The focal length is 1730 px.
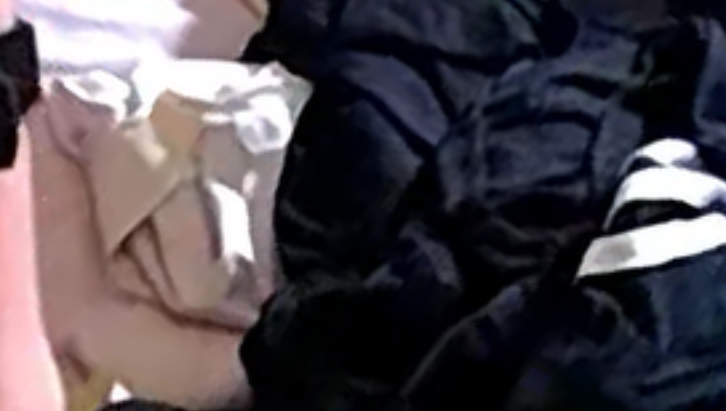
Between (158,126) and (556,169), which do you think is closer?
(556,169)

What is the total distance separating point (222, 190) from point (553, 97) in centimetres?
12.3

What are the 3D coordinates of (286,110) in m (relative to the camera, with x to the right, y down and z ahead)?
(-0.028, -0.034, 0.627)

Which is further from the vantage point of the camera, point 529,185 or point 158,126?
point 158,126

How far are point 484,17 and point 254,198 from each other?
110 mm

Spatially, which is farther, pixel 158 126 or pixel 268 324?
pixel 158 126

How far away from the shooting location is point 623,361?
0.531 metres

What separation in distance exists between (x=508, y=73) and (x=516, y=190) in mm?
75

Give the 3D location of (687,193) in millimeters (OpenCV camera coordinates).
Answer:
(102, -4, 545)

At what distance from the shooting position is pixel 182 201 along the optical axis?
0.634 m

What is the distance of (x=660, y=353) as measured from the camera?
538 mm

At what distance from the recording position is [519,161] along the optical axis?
0.587 m

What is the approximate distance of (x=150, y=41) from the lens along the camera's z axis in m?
0.715

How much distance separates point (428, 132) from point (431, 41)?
3.8cm

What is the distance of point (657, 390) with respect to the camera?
0.532 metres

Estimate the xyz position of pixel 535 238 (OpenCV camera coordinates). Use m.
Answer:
(0.056, 0.011, 0.562)

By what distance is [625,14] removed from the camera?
659 mm

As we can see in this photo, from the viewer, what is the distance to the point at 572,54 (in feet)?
2.052

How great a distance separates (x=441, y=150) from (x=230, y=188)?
0.263 ft

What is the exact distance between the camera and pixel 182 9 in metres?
0.720

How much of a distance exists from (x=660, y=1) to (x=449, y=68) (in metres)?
0.096
